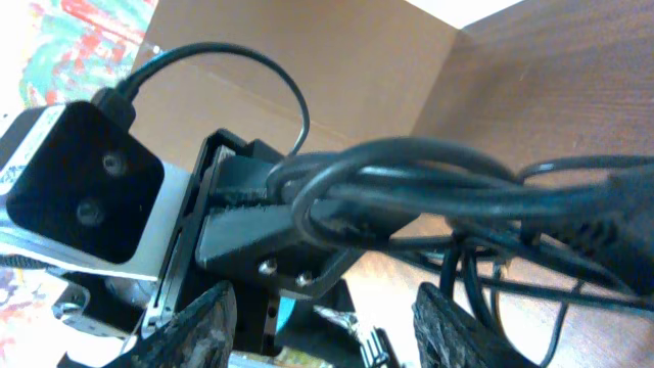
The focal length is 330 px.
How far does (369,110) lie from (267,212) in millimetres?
874

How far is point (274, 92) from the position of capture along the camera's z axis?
90.9 cm

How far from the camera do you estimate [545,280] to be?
0.393 metres

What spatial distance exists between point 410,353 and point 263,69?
0.750m

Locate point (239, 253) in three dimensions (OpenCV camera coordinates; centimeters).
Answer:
(-3.1, 2.6, 12.0)

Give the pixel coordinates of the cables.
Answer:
(410, 179)

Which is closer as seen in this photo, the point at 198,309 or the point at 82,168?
the point at 198,309

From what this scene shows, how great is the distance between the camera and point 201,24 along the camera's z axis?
2.804ft

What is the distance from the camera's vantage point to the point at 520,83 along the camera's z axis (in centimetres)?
58.7

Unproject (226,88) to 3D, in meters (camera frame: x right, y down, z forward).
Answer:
(-0.264, -0.252, 0.892)

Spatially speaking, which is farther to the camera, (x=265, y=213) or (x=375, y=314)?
(x=375, y=314)

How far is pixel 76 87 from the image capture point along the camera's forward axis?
2.196 metres

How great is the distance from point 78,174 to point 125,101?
0.115 feet

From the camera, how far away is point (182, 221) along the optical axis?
5.63 inches

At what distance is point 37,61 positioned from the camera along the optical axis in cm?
213.3

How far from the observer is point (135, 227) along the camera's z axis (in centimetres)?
12.2

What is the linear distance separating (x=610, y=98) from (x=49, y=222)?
0.548 m

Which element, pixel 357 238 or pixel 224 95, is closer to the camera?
pixel 357 238
